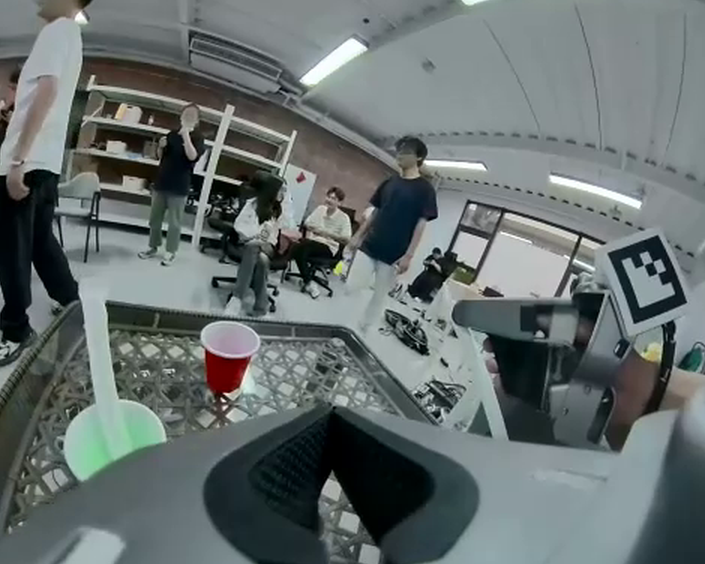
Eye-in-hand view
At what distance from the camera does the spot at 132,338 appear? Approx. 0.26 m.
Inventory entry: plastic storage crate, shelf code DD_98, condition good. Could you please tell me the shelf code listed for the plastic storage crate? The shelf code listed is DD_98.
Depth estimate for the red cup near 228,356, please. Approx. 0.23 m.
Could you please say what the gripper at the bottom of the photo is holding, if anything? It appears to hold nothing.
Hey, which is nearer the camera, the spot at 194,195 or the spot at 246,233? The spot at 246,233.
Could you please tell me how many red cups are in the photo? There is one red cup.
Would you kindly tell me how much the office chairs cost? I can't tell from a photo.
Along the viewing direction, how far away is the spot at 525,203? Approx. 3.95 m.
